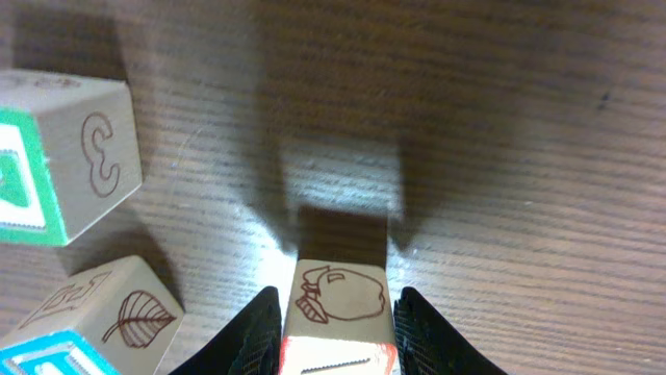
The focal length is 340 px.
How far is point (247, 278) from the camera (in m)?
0.111
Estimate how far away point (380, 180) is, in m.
0.095
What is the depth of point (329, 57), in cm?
8.1
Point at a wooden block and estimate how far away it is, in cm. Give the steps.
Position in the image: (338, 339)
Edge pixels: (286, 317), (391, 317)
Apparent size = 391 - 286 = 105 px
Real size ≈ 2.7 cm
Depth = focal length * real size / apparent size = 340 * 2.7 / 105 = 8.7 cm
